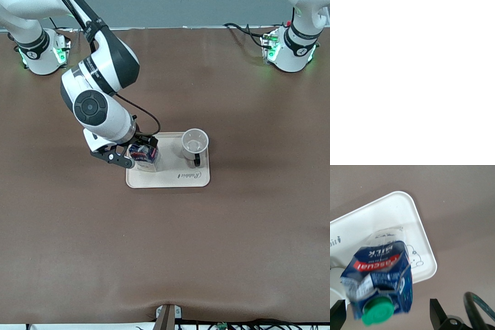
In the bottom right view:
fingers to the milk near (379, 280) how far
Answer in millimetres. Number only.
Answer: 41
